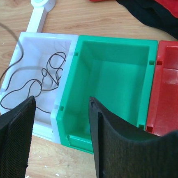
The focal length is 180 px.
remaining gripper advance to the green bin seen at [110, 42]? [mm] about 135 mm
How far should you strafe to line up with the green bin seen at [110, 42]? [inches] 2.7 in right
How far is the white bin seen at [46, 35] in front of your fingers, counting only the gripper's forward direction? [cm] about 18.1 cm
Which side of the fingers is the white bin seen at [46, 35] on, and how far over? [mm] 36 mm left
